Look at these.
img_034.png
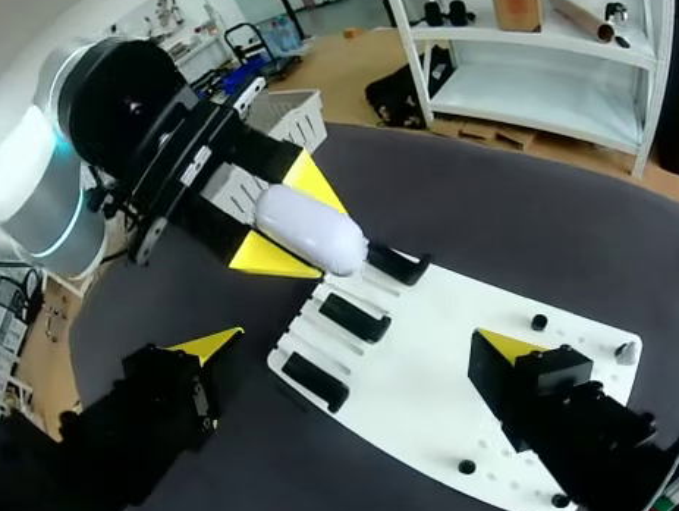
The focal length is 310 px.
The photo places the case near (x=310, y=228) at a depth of 122 mm.
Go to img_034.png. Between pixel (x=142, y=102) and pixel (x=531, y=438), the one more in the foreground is pixel (x=531, y=438).
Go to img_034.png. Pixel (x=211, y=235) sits 149 mm from the camera.
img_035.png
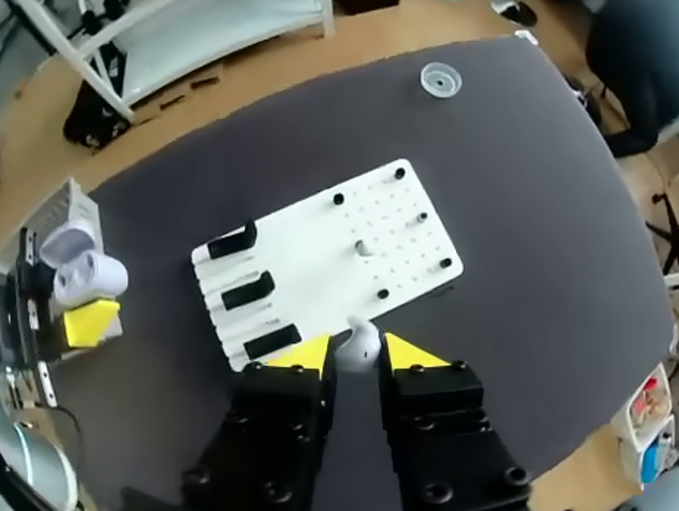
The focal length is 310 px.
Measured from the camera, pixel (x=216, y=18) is 1189 mm away.
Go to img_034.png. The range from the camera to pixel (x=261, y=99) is 500 mm.
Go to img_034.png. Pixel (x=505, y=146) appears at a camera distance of 1276 mm.
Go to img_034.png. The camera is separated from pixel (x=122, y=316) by 421 mm.
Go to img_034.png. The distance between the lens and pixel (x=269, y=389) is 269 mm.
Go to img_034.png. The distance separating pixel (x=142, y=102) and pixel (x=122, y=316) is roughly 434 mm.
